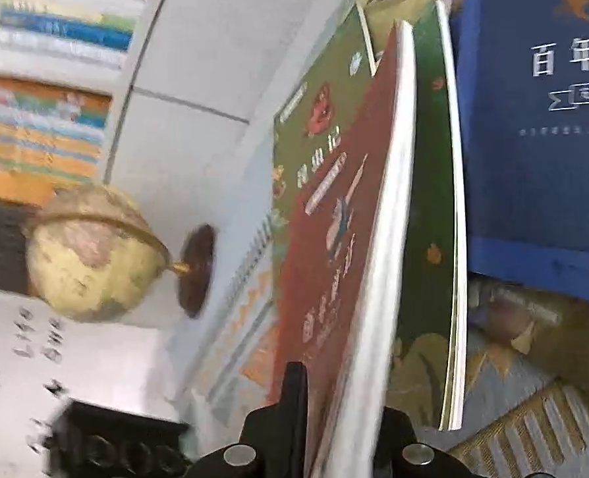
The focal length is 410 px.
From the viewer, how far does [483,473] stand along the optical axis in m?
0.138

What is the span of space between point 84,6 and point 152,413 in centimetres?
79.3

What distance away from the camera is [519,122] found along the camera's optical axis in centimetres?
14.3

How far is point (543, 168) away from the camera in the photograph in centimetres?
13.0

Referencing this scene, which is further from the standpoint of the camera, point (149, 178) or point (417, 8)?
point (149, 178)

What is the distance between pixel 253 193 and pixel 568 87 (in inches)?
14.40

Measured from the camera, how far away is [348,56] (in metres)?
0.296

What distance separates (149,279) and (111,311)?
67mm

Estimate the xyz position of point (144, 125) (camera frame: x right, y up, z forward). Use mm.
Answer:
(-207, 158, 519)

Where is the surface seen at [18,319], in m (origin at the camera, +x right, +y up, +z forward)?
(-1.410, -0.374, 1.683)

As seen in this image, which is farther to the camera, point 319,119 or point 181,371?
point 181,371

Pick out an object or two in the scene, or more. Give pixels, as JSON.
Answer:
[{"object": "red book", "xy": [349, 227]}]

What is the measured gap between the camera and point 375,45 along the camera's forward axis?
0.885ft

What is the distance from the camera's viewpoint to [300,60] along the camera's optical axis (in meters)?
0.426

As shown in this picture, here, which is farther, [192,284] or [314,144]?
[192,284]

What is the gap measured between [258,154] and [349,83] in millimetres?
205

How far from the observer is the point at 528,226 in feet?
0.438

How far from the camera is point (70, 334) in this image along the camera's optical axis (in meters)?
1.791
